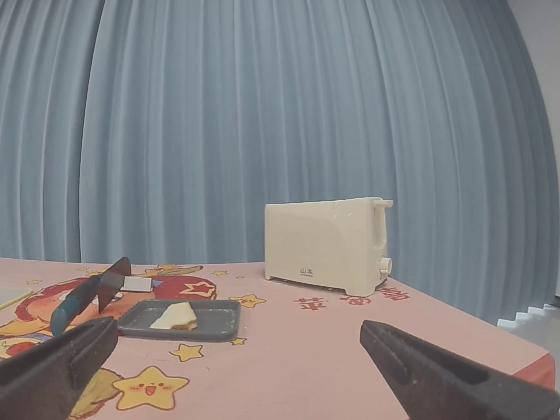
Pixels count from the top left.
<question>How long is the toaster at (332, 244) at its longest point?
A) 0.448 metres
B) 0.230 metres</question>
<answer>B) 0.230 metres</answer>
<question>Edge to edge, how wide is the toaster at (332, 244)?
A) 0.074 metres
B) 0.148 metres
C) 0.105 metres</question>
<answer>B) 0.148 metres</answer>
